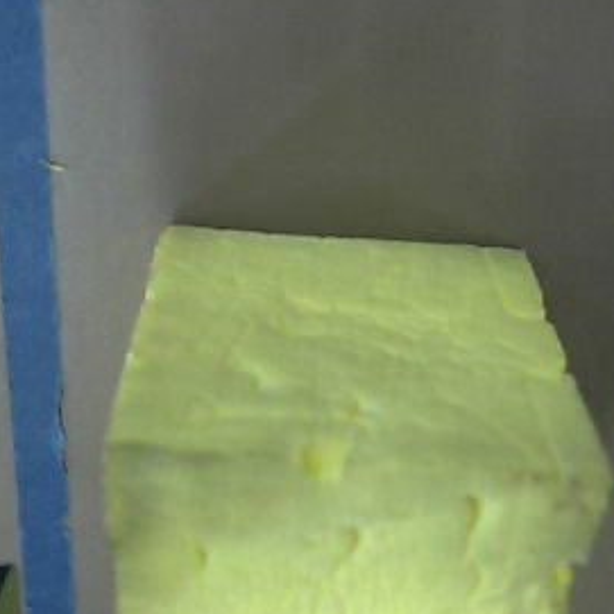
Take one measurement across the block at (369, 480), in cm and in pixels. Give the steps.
Real size ≈ 6.1 cm
Opposite edges: (105, 480), (612, 480)
Size in pixels = 612 − 105 = 507 px
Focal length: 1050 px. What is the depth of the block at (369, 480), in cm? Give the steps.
Depth = focal length × real size ÷ size in pixels = 1050 × 6.1 ÷ 507 = 12.6 cm
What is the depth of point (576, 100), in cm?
16.7
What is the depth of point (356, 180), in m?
0.173
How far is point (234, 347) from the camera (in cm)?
14.6
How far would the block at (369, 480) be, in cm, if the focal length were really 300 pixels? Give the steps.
Depth = focal length × real size ÷ size in pixels = 300 × 6.1 ÷ 507 = 3.6 cm
